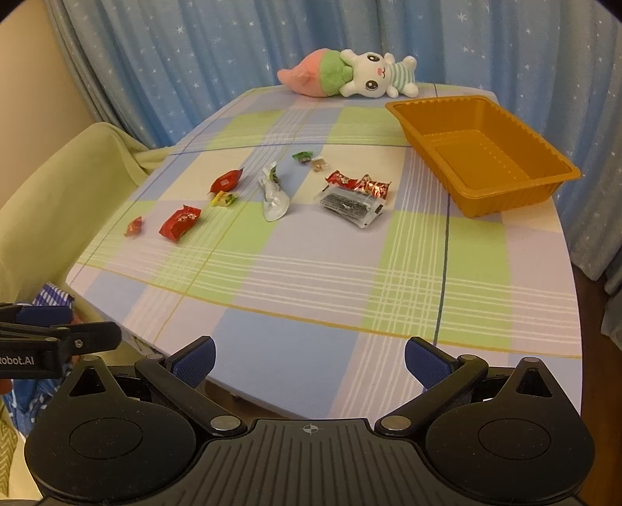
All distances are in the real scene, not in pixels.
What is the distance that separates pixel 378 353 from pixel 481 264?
154 mm

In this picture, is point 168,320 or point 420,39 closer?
point 168,320

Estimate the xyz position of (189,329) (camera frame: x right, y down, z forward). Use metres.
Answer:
(-0.138, 0.068, 0.310)

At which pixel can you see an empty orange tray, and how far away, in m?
(482, 156), 0.396 m

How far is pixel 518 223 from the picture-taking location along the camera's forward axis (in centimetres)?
30.2

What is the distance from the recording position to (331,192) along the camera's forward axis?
0.377 meters

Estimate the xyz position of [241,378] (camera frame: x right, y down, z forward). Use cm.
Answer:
(-6.5, 10.5, 26.3)

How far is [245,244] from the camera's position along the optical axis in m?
0.376

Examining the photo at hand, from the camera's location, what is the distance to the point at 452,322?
251 millimetres

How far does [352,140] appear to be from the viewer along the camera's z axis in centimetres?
49.3

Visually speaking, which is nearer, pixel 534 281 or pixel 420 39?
pixel 534 281

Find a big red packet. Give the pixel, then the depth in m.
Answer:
(180, 223), 0.403 m

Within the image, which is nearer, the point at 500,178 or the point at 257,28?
the point at 500,178

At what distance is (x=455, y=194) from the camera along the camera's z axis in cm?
32.2

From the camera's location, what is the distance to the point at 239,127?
25.31 inches

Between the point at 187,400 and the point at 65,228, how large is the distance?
143.3cm

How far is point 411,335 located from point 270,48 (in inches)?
38.68

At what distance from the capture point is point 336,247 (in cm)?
34.1

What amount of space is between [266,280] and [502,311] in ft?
0.847

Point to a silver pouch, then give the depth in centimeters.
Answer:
[274, 195], 39.9 centimeters
